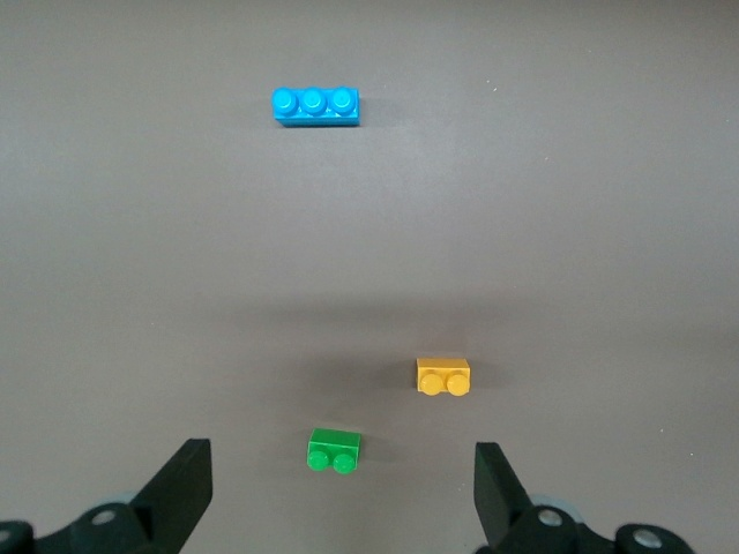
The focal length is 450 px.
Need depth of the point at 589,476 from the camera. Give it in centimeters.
59.6 cm
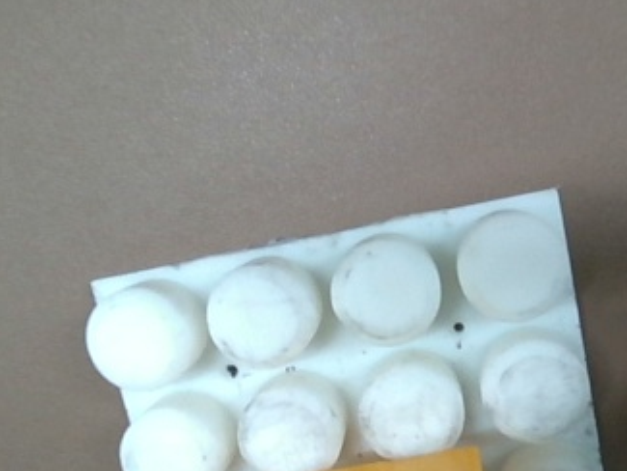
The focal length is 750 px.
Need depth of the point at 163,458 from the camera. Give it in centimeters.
19.3 cm
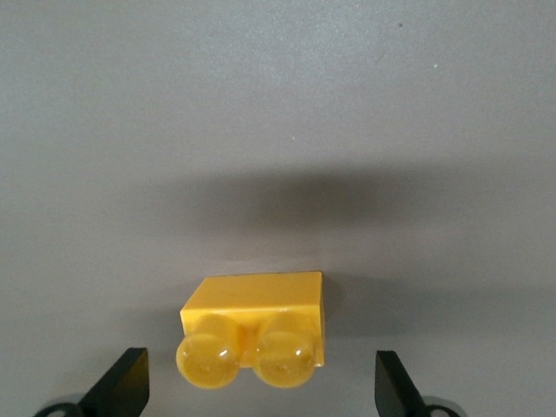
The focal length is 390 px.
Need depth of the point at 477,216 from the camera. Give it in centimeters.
18.4 cm
